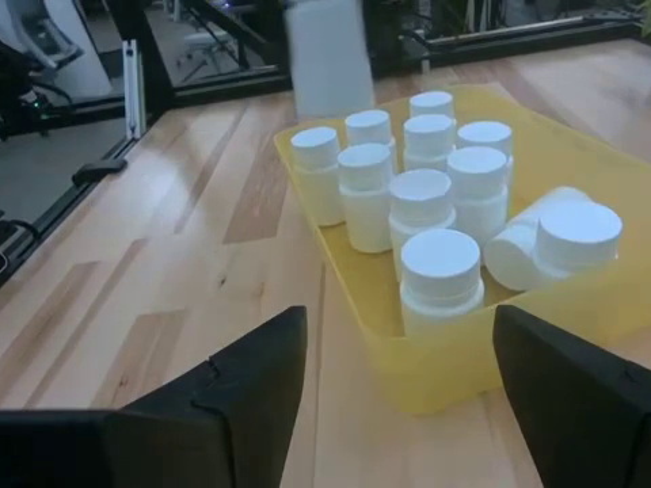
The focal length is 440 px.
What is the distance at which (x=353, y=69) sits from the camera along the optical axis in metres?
0.20

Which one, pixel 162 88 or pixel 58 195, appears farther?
pixel 162 88

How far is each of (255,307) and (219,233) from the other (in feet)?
0.36

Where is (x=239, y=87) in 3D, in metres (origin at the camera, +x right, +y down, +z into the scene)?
(-0.135, -0.249, 0.712)

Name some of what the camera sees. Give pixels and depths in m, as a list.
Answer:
- basket [468, 373]: 0.198 m

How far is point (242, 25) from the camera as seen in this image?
67.6 centimetres

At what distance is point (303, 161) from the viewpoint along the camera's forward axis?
33.2cm

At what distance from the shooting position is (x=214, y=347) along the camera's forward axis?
0.28 metres

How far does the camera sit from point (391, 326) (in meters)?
0.26

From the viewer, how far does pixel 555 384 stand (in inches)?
2.94

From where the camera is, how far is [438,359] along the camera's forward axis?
185 mm

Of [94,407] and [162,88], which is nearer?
[94,407]

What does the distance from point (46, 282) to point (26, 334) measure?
0.202 feet

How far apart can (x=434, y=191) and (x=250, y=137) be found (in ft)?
1.23

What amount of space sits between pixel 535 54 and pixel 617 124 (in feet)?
0.92

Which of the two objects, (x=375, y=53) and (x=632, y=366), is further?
(x=375, y=53)

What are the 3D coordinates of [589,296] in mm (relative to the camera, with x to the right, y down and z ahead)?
(117, 23, 186)

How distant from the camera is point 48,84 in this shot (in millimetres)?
792
